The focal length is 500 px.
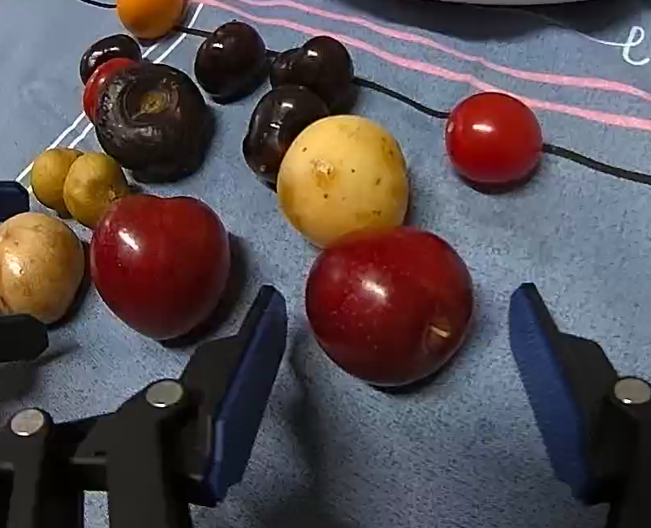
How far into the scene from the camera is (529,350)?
0.100m

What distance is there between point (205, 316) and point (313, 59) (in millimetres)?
93

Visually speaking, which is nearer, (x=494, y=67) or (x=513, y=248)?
(x=513, y=248)

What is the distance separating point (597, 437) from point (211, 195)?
0.476 ft

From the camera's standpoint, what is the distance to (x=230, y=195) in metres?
0.173

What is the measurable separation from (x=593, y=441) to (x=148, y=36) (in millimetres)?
262

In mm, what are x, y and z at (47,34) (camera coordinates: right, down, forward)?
(-199, -144, 279)

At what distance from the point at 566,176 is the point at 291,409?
0.108 m

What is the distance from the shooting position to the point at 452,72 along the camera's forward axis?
0.577ft

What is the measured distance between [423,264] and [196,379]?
5.3 centimetres

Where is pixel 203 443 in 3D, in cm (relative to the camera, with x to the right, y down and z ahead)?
(-2.1, 3.0, 7.8)

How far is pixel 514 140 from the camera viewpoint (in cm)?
13.3

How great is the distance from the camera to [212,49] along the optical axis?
184 millimetres

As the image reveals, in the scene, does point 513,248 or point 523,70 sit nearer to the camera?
point 513,248

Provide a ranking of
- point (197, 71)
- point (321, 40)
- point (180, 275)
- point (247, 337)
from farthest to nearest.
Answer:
point (197, 71)
point (321, 40)
point (180, 275)
point (247, 337)

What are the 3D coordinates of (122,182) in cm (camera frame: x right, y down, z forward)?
(-7.5, -2.7, 17.1)

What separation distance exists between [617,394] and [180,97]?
169 mm

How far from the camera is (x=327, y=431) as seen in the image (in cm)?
12.5

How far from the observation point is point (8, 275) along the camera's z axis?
0.143 metres

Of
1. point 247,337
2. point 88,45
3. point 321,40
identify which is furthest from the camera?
point 88,45

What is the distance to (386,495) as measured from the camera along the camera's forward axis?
0.372 ft

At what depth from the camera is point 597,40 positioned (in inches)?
6.57

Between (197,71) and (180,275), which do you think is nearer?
(180,275)
